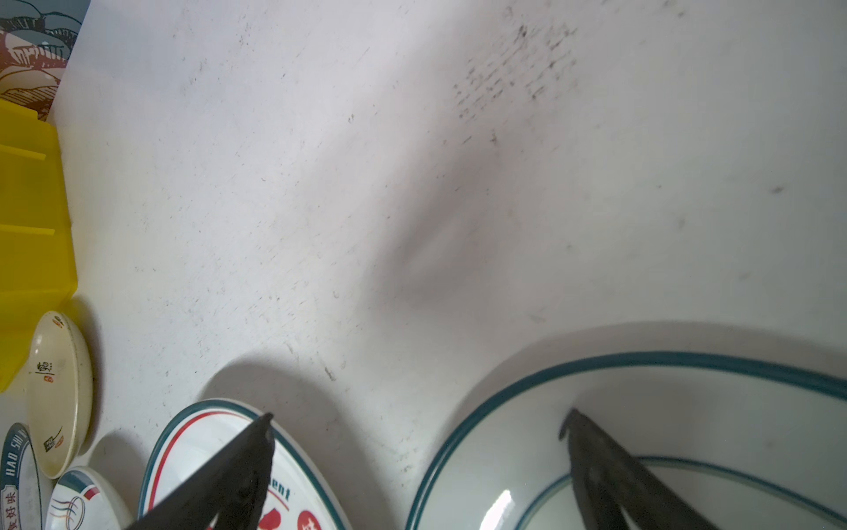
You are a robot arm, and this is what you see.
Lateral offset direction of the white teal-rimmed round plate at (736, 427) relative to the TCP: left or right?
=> right
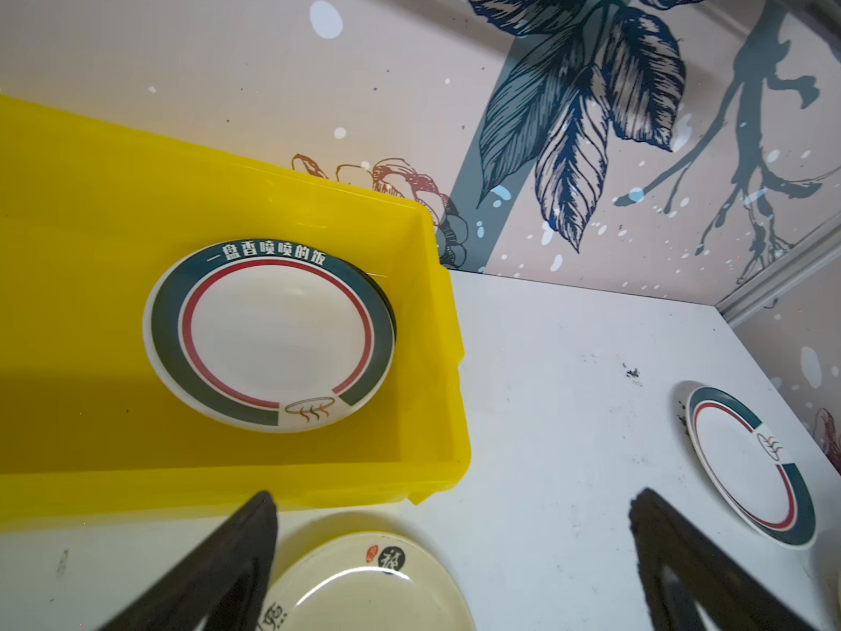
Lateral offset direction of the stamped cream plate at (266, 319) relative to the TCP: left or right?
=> left
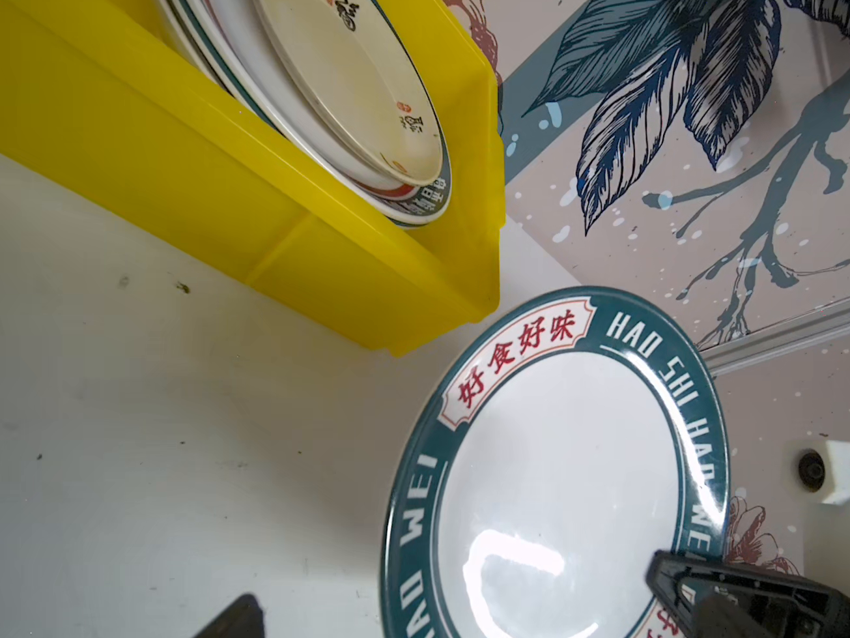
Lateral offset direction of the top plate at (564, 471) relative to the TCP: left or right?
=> right
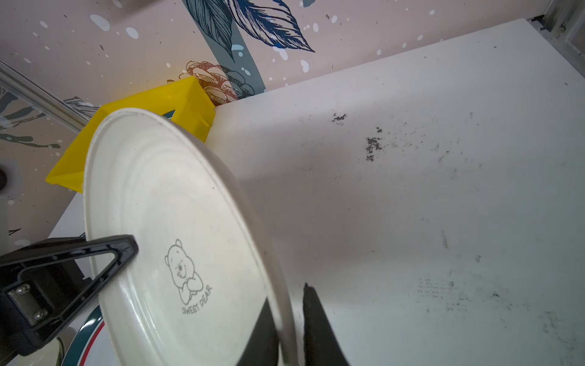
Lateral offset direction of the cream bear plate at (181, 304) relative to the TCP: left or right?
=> left
